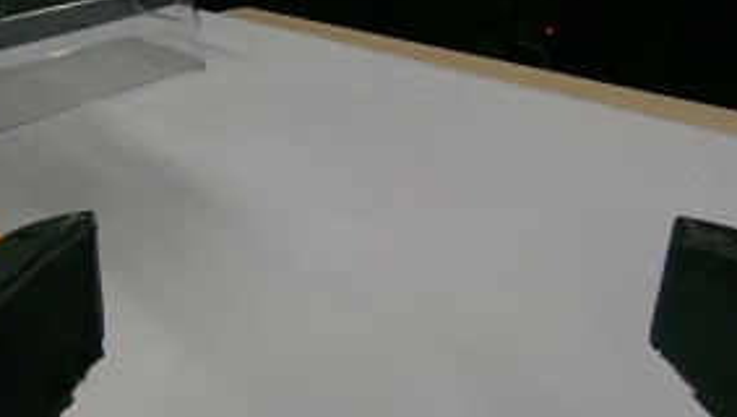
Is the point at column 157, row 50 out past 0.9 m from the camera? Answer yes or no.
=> no
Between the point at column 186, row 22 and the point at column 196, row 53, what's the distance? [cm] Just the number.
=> 3.1
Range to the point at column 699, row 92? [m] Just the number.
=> 1.380
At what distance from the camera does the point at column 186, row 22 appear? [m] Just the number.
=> 0.454
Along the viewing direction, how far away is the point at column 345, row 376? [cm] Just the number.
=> 20.6
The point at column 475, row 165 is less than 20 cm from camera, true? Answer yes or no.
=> no
